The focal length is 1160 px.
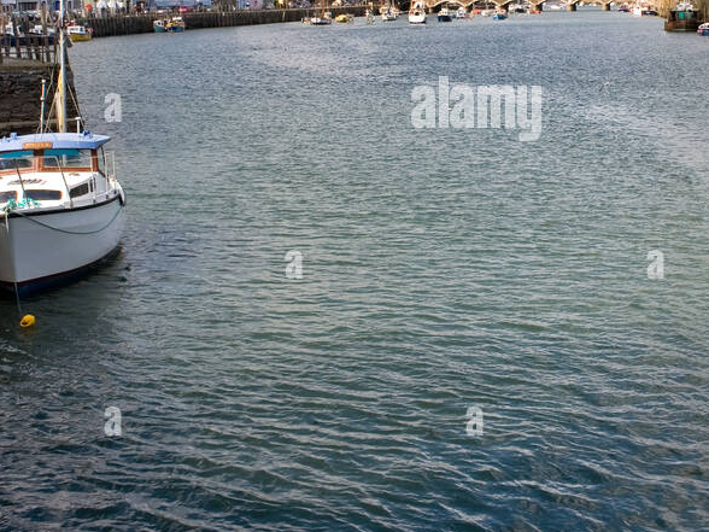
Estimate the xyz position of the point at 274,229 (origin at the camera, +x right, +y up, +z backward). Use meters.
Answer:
(-2.15, 1.01, -31.92)

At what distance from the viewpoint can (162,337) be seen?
2262 cm

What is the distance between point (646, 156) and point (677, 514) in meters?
31.3

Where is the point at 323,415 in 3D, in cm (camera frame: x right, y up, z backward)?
(-45, -228, -1822)

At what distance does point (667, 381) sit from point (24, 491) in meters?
9.90

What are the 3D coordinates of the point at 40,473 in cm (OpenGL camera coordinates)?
(-426, -280, -1671)

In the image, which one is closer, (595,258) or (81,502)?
(81,502)

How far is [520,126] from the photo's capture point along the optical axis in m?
55.4

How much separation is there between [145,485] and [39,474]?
1.62 meters

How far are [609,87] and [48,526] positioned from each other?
6627 cm

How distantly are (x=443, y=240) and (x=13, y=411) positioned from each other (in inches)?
526

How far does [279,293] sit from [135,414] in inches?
275

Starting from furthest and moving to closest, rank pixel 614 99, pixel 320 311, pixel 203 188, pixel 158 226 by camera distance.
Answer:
pixel 614 99 → pixel 203 188 → pixel 158 226 → pixel 320 311

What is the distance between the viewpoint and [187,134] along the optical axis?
5320 centimetres

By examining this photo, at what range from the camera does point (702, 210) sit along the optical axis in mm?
32858

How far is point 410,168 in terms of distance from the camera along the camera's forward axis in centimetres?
4227

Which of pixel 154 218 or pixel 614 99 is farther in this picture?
pixel 614 99

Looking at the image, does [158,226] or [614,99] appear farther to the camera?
[614,99]

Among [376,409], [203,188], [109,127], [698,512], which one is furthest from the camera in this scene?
[109,127]

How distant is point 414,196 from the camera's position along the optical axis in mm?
36325

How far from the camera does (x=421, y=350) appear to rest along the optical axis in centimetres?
2110

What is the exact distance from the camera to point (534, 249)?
93.8 feet

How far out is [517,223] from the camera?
1243 inches
